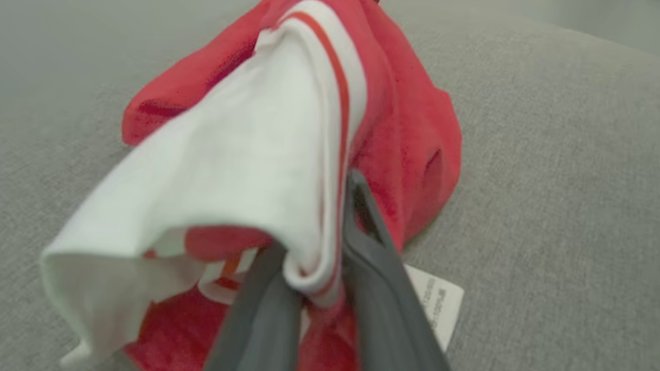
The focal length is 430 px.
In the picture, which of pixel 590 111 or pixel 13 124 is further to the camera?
pixel 590 111

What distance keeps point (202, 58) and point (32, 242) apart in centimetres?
11.3

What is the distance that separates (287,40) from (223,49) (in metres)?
0.118

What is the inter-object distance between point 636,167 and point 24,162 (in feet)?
1.141

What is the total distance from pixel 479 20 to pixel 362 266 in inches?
16.57

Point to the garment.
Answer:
(278, 147)

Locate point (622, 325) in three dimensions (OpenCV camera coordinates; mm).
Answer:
(117, 56, 175)

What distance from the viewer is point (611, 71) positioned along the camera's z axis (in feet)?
1.191

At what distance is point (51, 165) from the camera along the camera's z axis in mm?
211

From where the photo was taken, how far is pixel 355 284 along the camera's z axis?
0.076 meters

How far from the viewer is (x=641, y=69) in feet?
1.218

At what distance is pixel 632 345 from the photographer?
0.555 feet

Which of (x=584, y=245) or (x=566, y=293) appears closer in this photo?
(x=566, y=293)

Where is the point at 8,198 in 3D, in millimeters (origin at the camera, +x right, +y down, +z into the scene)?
(-151, 6, 191)

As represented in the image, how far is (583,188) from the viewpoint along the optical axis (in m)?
0.235

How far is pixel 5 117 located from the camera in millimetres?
251

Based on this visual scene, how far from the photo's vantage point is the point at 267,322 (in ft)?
0.219

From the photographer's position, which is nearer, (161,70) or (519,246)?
(519,246)
